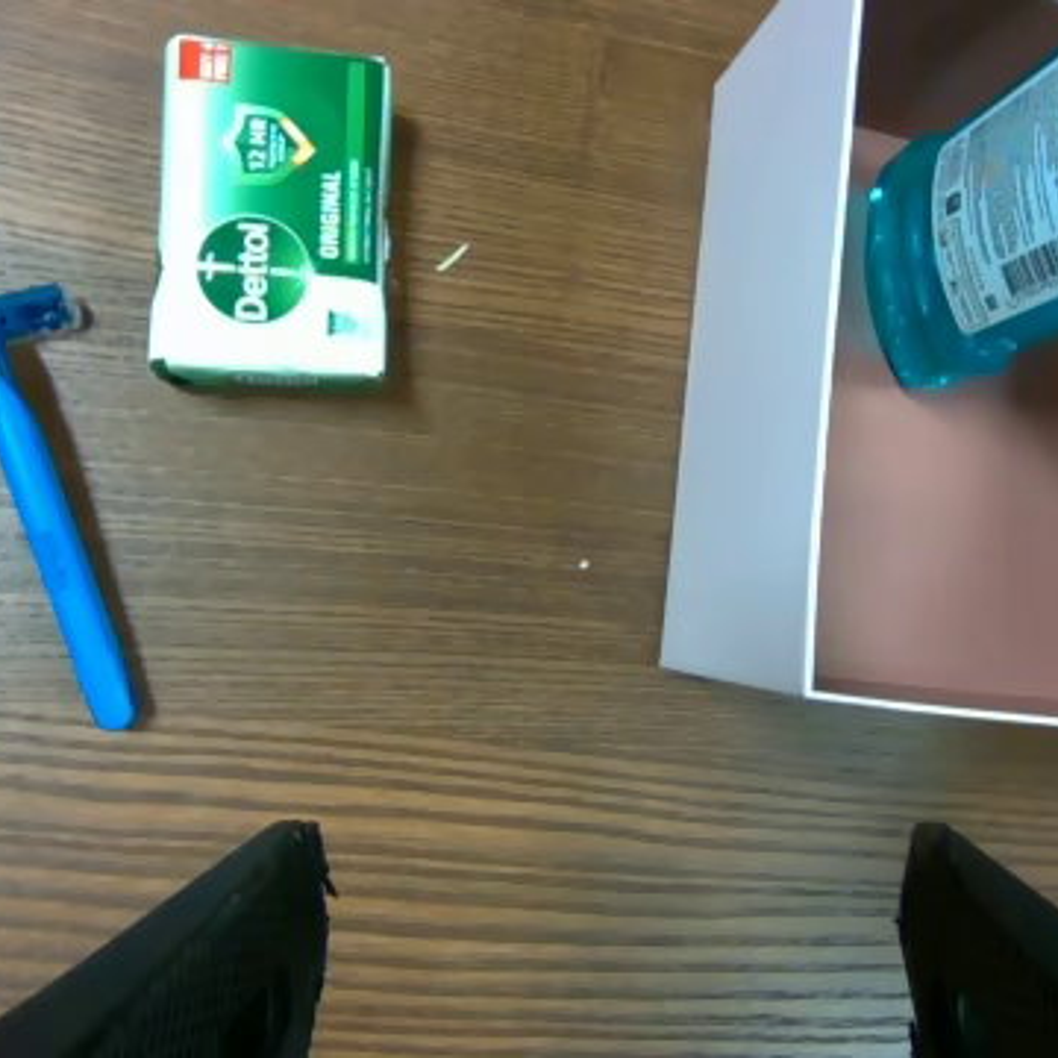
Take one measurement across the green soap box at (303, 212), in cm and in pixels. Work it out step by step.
Actual span ≈ 5.6 cm
Edges: (160, 209), (389, 215)
Span in pixels = √((389 - 160)² + (215 - 209)²) = 229 px
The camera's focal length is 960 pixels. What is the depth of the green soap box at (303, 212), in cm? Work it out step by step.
Depth = focal length × actual span / span in pixels = 960 × 5.6 / 229 = 23.5 cm
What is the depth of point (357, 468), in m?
0.269
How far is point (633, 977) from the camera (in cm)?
28.0
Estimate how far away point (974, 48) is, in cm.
27.8
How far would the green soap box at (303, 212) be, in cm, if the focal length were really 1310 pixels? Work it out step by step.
Depth = focal length × actual span / span in pixels = 1310 × 5.6 / 229 = 32.0 cm
